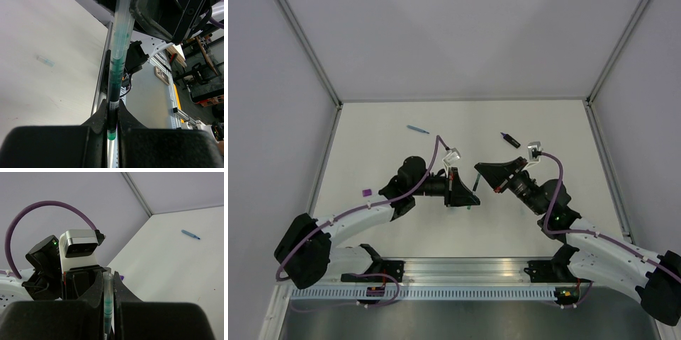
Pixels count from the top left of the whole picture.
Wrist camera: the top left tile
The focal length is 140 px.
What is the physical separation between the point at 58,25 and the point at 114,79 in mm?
423

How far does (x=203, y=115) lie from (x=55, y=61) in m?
4.922

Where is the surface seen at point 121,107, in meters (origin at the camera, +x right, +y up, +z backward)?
(0.006, -0.020, -0.121)

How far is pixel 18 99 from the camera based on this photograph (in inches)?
10.88

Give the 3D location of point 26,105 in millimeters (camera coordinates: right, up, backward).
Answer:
(-182, -43, -282)

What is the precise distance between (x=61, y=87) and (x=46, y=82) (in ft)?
0.121

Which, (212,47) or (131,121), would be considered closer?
(131,121)

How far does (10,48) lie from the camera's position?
0.995 feet

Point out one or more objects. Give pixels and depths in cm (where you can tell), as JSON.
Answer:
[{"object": "thin dark pen", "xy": [115, 80], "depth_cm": 9.7}, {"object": "see-through cap", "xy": [121, 31]}, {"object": "pale-blue cap", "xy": [46, 61], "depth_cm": 35.2}]

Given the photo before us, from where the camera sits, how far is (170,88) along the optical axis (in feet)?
2.838

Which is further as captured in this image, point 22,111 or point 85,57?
point 85,57

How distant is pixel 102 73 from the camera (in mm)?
483

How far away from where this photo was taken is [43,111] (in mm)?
302

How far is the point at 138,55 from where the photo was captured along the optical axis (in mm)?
408

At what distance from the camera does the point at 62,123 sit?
1.053ft

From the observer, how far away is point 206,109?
4.785 metres

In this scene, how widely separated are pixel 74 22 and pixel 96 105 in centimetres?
30.8

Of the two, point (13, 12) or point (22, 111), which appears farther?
point (13, 12)
